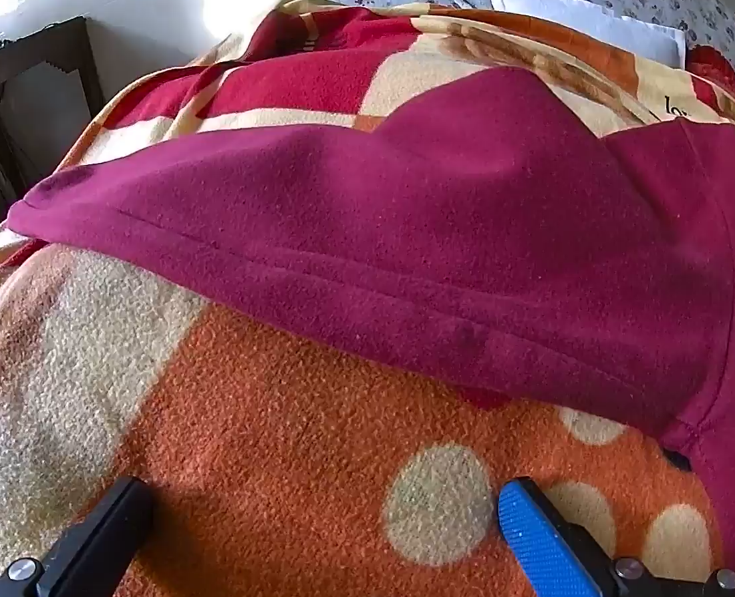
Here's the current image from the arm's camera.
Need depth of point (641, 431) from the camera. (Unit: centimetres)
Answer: I'd say 10.9 cm.
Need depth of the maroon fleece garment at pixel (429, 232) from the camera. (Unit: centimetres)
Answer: I'd say 12.8 cm.
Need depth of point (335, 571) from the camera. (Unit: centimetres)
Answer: I'd say 8.1 cm.
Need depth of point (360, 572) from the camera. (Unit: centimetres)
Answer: I'd say 8.1 cm.
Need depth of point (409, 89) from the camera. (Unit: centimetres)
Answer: I'd say 21.0 cm.
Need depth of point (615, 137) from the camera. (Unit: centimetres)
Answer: I'd say 17.4 cm.
